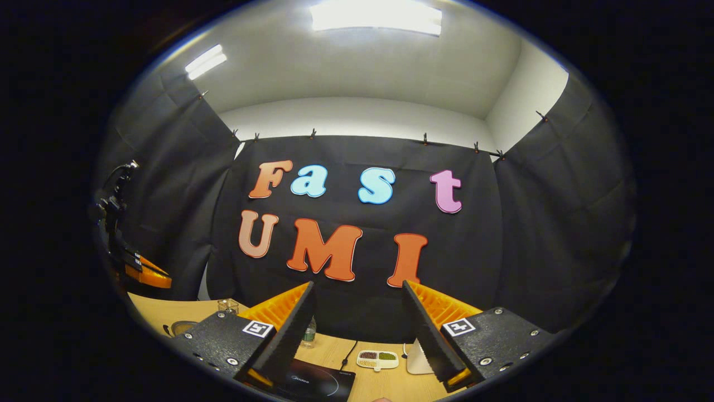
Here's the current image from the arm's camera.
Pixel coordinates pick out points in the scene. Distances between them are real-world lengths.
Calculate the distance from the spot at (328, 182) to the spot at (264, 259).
575 mm
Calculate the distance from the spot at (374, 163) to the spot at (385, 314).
850 mm
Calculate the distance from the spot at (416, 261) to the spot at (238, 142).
1474 mm
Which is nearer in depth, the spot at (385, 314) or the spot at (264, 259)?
the spot at (385, 314)
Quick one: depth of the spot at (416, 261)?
723 mm
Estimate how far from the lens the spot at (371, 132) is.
1772 mm
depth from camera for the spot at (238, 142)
1064 mm
